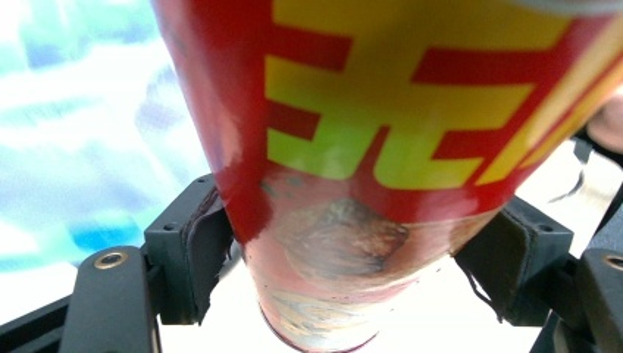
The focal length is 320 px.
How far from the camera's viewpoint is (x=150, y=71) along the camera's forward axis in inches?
11.37

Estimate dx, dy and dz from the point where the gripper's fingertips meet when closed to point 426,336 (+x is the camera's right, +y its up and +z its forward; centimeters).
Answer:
(11.1, -15.9, 21.8)

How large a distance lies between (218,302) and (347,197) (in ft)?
1.15

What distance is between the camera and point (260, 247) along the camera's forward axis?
0.225 ft

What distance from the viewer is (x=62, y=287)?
35.0 centimetres

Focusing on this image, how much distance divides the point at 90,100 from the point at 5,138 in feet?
0.22

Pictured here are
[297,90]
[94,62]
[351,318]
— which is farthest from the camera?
[94,62]

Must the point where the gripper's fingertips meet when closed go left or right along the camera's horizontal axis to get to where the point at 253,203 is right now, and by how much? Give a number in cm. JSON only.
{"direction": "left", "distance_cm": 2.0}

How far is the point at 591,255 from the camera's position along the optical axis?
0.07 metres

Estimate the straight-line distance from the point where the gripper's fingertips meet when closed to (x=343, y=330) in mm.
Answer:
43

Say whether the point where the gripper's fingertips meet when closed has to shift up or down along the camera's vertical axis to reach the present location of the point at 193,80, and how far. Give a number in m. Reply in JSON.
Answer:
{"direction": "up", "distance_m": 0.021}

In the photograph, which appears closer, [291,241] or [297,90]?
[297,90]

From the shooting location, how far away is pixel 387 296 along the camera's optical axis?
7.7cm

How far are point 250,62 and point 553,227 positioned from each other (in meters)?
0.07

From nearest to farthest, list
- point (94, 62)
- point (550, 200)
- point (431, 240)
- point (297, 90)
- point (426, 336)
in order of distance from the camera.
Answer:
1. point (297, 90)
2. point (431, 240)
3. point (94, 62)
4. point (426, 336)
5. point (550, 200)

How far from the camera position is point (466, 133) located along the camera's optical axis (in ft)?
0.12

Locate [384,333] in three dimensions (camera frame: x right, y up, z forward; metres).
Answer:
(0.076, -0.164, 0.333)

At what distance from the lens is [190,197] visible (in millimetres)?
83

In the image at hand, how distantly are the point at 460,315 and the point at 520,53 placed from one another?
0.38 meters

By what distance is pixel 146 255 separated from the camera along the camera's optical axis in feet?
0.23

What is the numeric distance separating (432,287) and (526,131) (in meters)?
0.37

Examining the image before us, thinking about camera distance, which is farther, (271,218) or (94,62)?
(94,62)

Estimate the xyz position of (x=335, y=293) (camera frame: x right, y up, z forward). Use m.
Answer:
(0.005, -0.027, 0.073)

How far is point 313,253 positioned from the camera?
6.1 centimetres

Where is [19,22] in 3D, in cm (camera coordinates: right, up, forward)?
(-22.7, 12.0, 24.7)

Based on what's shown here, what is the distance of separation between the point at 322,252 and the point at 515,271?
48 mm

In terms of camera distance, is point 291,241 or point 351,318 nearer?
point 291,241
